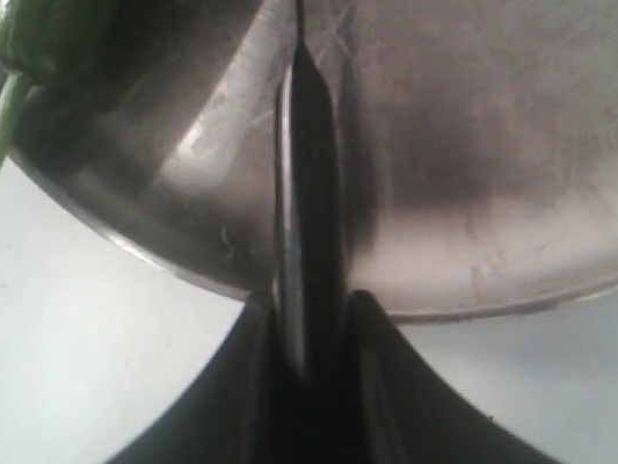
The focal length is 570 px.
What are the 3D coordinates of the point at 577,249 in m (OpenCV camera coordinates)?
(0.061, 0.004, 0.132)

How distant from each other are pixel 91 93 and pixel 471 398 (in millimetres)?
124

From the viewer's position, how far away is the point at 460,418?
0.083 m

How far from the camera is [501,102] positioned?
0.133 meters

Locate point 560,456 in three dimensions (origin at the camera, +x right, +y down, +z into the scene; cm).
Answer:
(6.1, 5.4, 14.3)

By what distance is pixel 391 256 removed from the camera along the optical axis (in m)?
0.138

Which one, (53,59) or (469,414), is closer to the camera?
(469,414)

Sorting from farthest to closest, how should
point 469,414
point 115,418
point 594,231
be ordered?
point 115,418 > point 594,231 > point 469,414

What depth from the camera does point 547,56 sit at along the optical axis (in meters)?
0.130

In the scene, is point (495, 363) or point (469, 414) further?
point (495, 363)

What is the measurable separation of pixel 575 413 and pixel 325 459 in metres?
0.075

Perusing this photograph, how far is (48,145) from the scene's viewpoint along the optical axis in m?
0.146

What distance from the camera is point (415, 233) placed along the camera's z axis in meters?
0.139

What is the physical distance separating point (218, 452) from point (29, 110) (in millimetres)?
111

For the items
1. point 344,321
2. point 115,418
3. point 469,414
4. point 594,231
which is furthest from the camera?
point 115,418

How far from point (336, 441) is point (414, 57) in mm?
88

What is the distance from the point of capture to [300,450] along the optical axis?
98mm

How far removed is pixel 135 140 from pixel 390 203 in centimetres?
6.7

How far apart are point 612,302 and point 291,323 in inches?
3.23

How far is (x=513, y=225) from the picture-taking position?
13.5 centimetres

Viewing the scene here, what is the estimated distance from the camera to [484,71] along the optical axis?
0.133 metres

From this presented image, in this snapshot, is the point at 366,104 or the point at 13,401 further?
the point at 13,401

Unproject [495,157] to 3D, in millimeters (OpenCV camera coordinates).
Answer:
(44, -18, 135)
